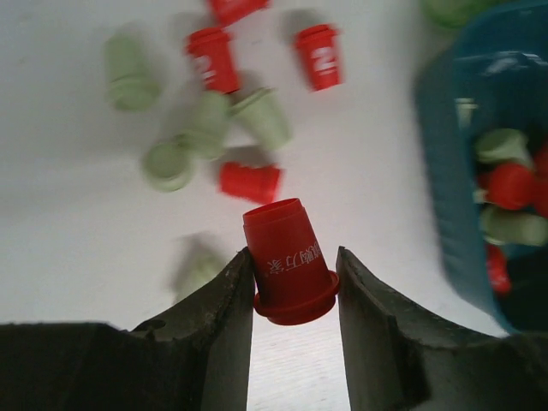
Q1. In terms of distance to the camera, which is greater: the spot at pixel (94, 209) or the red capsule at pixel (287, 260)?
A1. Comparing the red capsule at pixel (287, 260) and the spot at pixel (94, 209), the more distant object is the spot at pixel (94, 209).

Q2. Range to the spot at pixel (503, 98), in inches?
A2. The spot at pixel (503, 98) lies at roughly 11.8in from the camera.

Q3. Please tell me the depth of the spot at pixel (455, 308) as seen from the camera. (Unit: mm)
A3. The camera is separated from the spot at pixel (455, 308) by 300mm.

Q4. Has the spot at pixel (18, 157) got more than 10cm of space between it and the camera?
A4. Yes

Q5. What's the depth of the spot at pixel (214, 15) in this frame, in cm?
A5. The depth of the spot at pixel (214, 15) is 25.6cm.

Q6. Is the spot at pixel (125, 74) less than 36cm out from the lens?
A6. Yes

